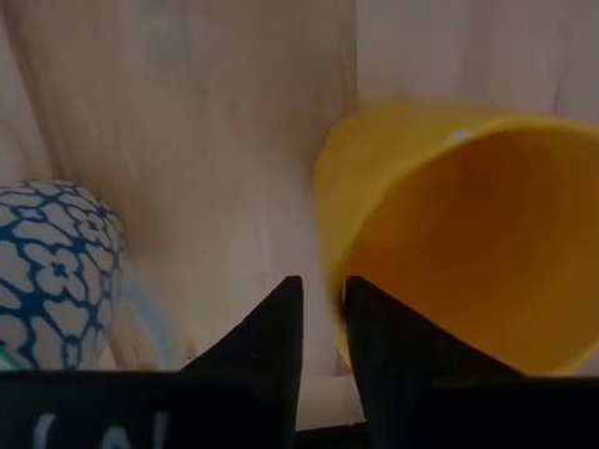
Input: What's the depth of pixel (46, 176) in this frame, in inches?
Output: 6.8 inches
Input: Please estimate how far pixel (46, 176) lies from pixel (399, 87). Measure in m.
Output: 0.158 metres
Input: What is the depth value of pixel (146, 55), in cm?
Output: 15.9 centimetres
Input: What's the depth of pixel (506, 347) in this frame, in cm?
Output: 12.2 centimetres
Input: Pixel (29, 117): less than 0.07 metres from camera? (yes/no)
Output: no
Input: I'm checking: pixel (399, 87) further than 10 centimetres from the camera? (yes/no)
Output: yes
